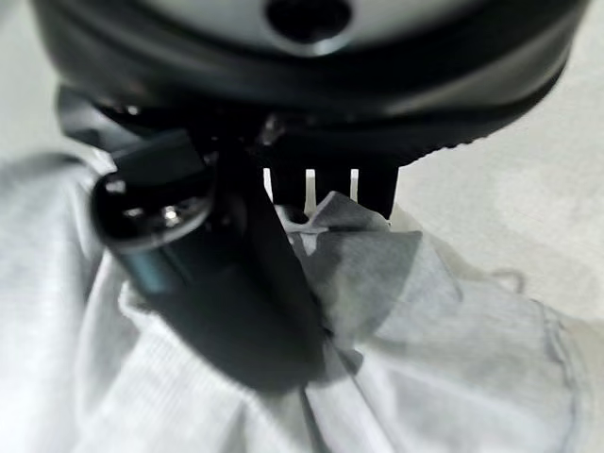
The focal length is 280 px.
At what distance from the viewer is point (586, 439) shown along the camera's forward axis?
10.4cm

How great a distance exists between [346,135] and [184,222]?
0.140ft

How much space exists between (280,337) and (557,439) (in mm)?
103

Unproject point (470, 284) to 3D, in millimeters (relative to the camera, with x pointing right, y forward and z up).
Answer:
(71, 119, -20)

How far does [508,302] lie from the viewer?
0.383 feet

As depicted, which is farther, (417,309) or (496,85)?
(417,309)

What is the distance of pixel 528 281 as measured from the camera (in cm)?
21.7

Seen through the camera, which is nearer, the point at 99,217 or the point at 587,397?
the point at 99,217

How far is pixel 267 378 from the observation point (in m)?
0.079

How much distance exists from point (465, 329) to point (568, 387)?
3.9 centimetres

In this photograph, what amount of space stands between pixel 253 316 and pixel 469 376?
0.082m

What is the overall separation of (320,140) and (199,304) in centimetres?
4.8

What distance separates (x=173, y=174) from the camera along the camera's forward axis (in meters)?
0.059

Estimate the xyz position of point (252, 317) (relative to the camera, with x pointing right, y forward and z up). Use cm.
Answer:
(-1.2, 6.8, -1.9)

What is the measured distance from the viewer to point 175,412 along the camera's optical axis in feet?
0.321

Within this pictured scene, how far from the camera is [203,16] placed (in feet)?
0.150

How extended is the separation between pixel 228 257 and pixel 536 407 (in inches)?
4.54

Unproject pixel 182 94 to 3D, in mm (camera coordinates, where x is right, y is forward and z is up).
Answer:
(-23, 55, 27)

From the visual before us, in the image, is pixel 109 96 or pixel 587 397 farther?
pixel 587 397

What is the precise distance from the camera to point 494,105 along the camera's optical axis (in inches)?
2.65

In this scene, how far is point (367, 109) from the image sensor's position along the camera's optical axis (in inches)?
2.31
